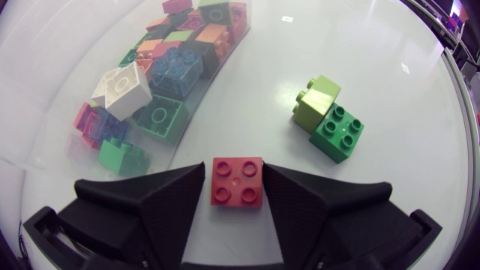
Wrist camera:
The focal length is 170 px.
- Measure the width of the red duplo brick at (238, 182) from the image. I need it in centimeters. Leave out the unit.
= 3.1
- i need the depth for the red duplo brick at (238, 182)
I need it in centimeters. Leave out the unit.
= 10.1
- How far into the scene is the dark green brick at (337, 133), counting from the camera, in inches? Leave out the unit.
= 4.0
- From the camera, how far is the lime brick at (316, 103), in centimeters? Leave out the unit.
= 10.1
